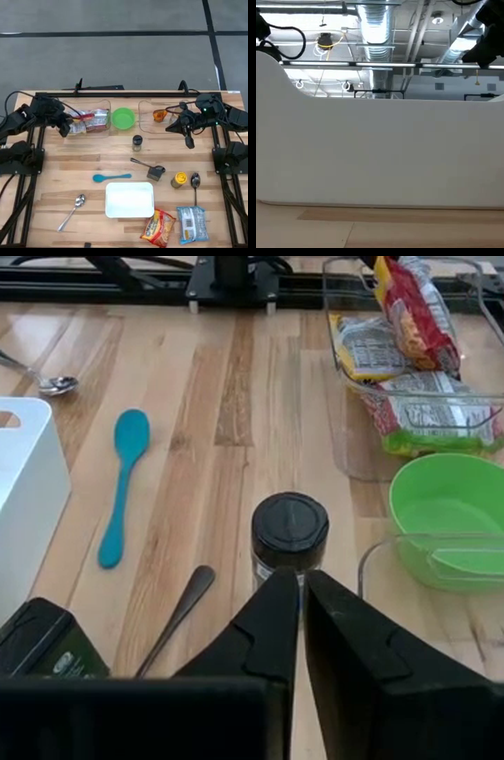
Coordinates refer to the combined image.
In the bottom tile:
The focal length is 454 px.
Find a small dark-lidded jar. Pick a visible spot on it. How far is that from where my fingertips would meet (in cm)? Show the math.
Where the fingertips would meet: pixel (302, 588), depth ≈ 10.9 cm
Small dark-lidded jar: pixel (290, 529), depth ≈ 25.3 cm
Ahead = object depth - fingertip depth = 25.3 - 10.9 = 14.4 cm
Right of the fingertips ≈ 0.7 cm
Down from the fingertips ≈ -0.8 cm
Total distance = √(ahead² + right² + down²) = √(14.4² + 0.7² + (-0.8)²) = 14.4 cm
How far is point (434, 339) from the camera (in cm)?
42.9
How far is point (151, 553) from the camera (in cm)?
37.1
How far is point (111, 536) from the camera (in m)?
0.378
